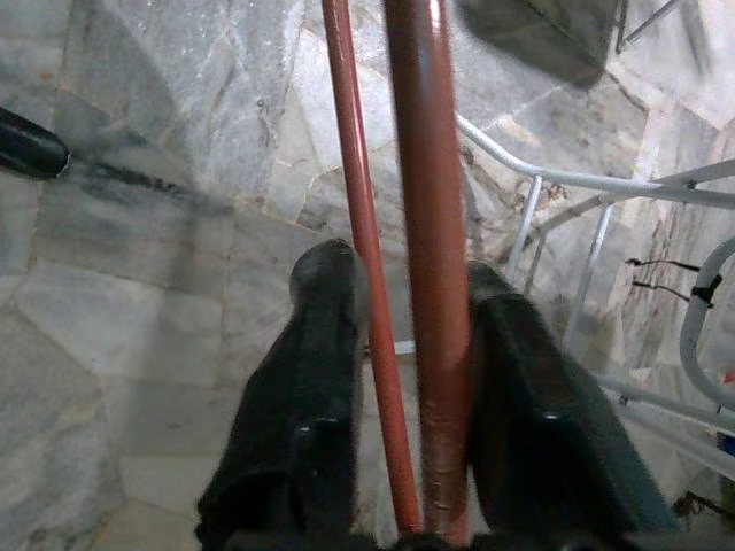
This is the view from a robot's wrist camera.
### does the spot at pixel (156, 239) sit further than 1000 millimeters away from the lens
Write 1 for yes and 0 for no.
0

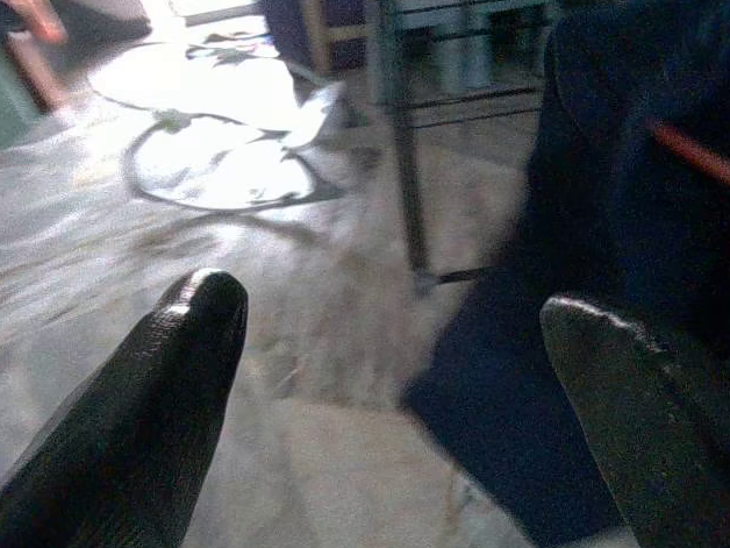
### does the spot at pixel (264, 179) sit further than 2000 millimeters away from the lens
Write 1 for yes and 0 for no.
0

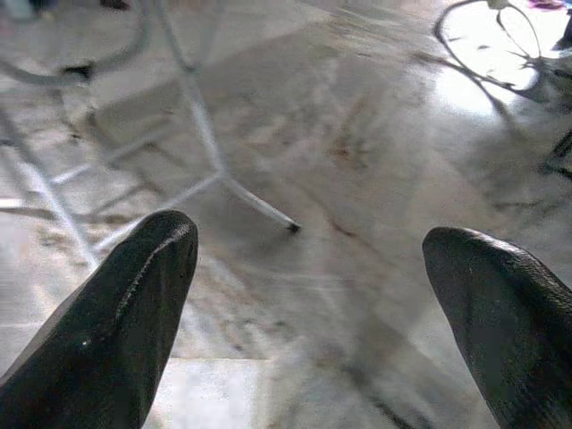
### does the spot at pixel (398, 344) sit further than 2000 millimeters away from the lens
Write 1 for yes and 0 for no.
0

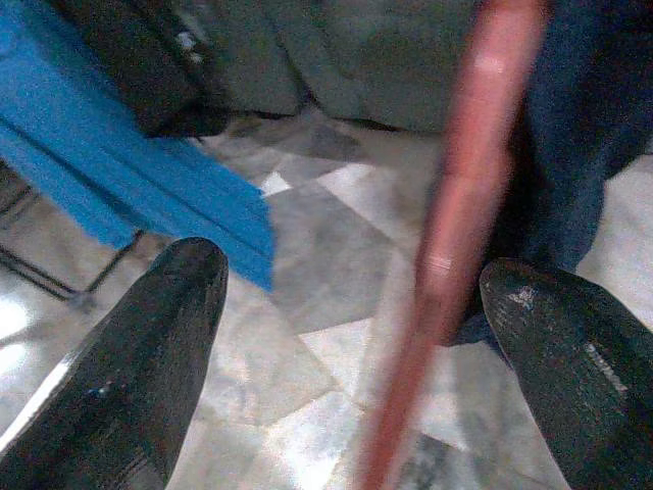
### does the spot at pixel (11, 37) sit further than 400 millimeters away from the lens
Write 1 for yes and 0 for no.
1

